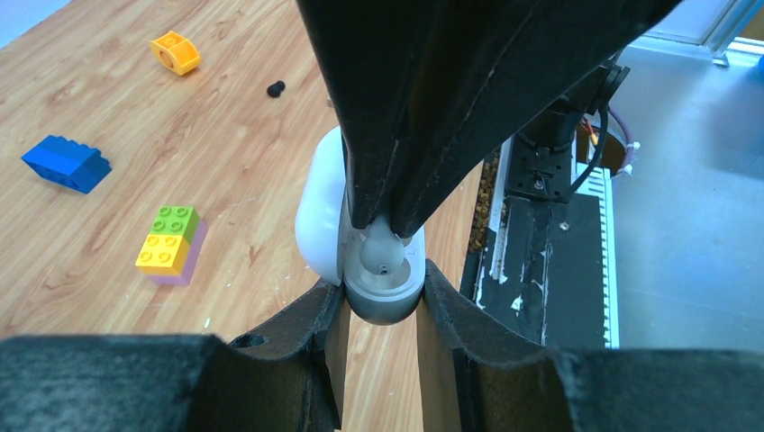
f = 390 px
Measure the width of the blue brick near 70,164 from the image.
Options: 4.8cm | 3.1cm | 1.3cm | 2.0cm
4.8cm

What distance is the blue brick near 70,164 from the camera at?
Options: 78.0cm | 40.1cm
40.1cm

